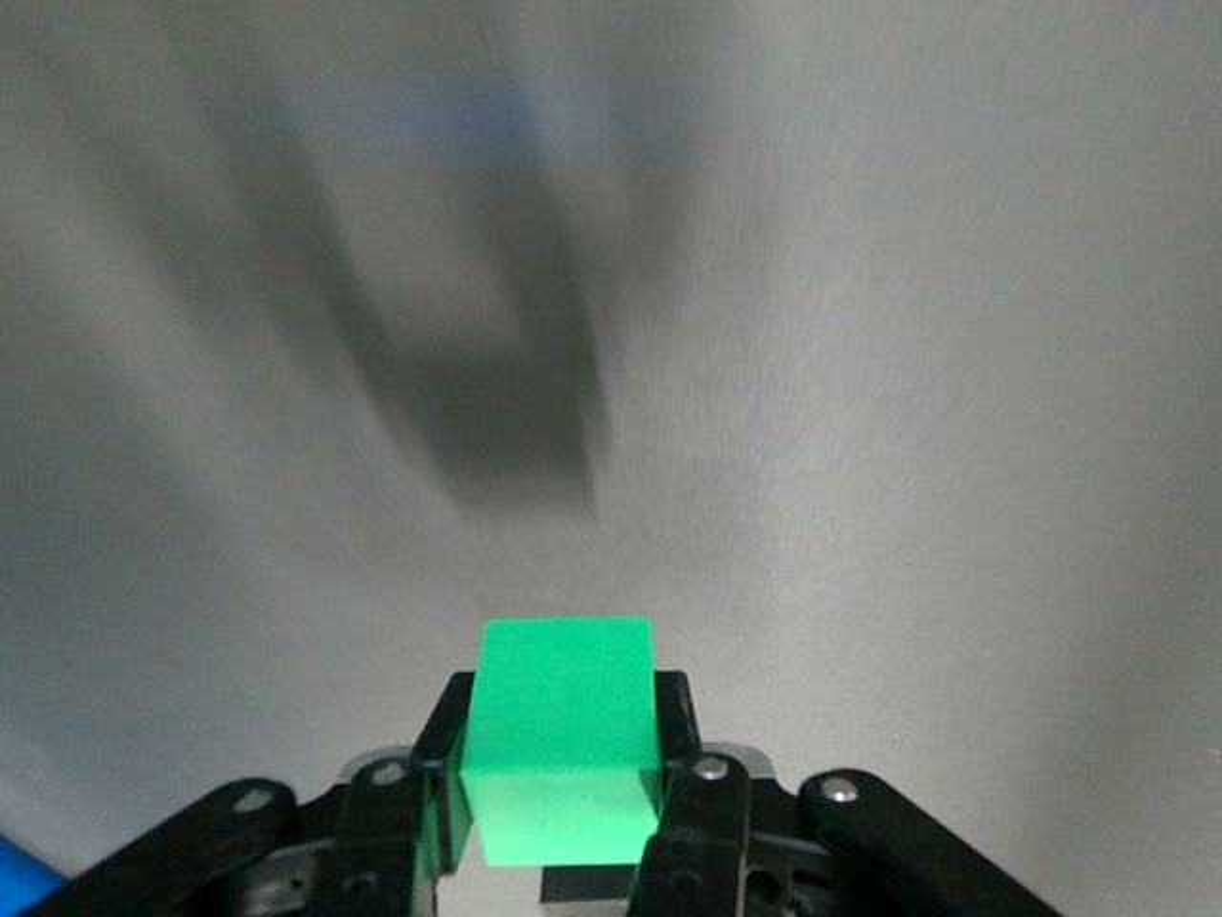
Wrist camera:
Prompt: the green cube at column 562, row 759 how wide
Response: 33 millimeters

